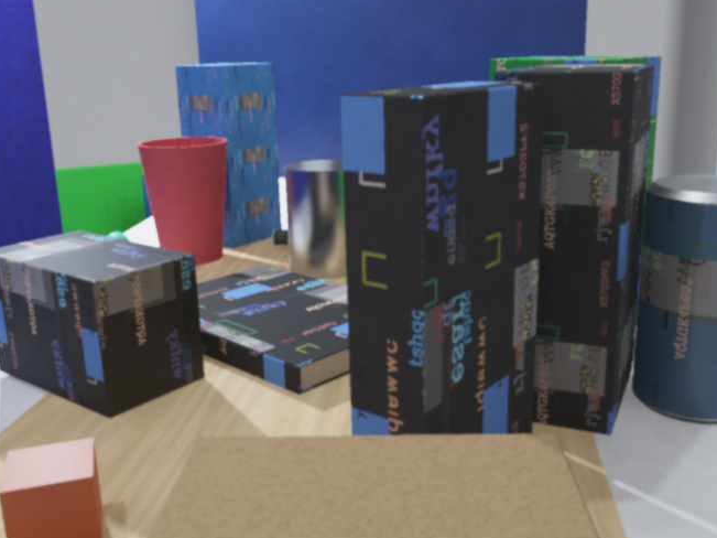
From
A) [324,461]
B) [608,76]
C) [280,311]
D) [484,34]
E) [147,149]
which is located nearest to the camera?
[324,461]

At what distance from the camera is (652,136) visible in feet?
1.687

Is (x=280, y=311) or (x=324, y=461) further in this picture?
(x=280, y=311)

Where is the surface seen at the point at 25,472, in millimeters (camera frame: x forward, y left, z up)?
(314, 130, -80)

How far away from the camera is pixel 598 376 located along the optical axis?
391 millimetres

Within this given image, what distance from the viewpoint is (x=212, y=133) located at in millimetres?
771

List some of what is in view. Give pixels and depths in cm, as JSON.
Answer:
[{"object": "cup", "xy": [187, 193], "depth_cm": 70.7}, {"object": "cube", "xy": [52, 495], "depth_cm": 30.7}, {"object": "box", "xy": [443, 256], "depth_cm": 30.5}]

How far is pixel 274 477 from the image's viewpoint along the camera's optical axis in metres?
0.220

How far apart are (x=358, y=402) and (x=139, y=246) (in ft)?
0.694

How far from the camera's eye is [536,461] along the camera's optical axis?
224 millimetres

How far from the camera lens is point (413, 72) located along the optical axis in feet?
3.789

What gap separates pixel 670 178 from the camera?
1.392 feet

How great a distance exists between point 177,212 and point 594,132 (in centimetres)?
44.3

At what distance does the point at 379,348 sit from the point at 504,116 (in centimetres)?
10.8

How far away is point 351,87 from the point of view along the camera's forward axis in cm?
117.0

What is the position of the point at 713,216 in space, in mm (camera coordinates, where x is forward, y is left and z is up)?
(379, -171, 25)

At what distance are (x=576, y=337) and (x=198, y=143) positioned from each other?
482mm

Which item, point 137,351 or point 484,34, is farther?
point 484,34
